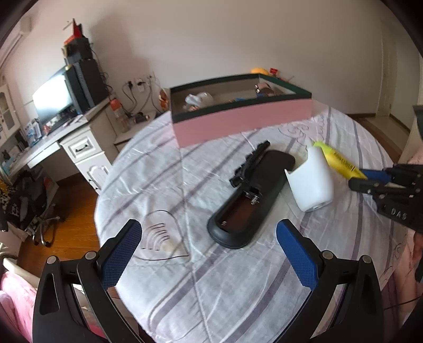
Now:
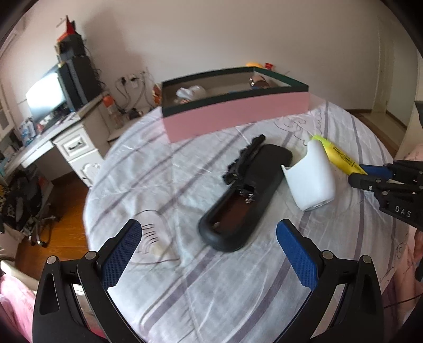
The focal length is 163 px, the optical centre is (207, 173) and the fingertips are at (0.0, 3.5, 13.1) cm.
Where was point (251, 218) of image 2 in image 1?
[256, 218]
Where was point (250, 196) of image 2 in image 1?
[255, 198]
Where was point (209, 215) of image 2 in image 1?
[217, 215]
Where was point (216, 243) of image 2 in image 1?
[224, 241]
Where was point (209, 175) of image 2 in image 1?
[217, 178]
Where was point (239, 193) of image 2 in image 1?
[245, 195]
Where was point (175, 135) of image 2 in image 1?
[184, 140]
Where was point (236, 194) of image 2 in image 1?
[243, 196]
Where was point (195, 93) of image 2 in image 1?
[203, 99]
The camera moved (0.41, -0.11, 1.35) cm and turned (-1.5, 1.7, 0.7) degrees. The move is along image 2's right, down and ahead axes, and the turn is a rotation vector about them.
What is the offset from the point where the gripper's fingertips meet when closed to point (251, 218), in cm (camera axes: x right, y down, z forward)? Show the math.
Same point in image 1: (256, 218)
Lens distortion: small
Without the rotation = (256, 218) rotated by (1.5, -1.7, -0.7) degrees = (251, 213)
Disparity in y = 213 - 218 = -5 px, too small to triangulate
Estimated depth ≈ 13.1 cm
Right of the camera ≈ 3.7 cm
Down from the camera ≈ 3.8 cm
From the fingertips = (right, down, depth) - fingertips = (3.7, 3.8, 13.1) - (0.0, 3.5, 13.1) = (3.7, 0.3, 0.0) cm
Would the fingertips close on that exact spot? maybe
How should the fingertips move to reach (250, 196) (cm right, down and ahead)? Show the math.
Same point in image 1: (255, 198)
Lens distortion: small
Without the rotation = (255, 198) rotated by (1.5, -1.7, -0.7) degrees = (250, 193)
Disparity in y = 193 - 196 = -3 px, too small to triangulate
Estimated depth ≈ 14.6 cm
Right of the camera ≈ 4.0 cm
Down from the camera ≈ 2.1 cm
From the fingertips = (right, down, depth) - fingertips = (4.0, 2.1, 14.6) - (0.0, 3.5, 13.1) = (4.0, -1.4, 1.5) cm
Would the fingertips close on that exact spot? no
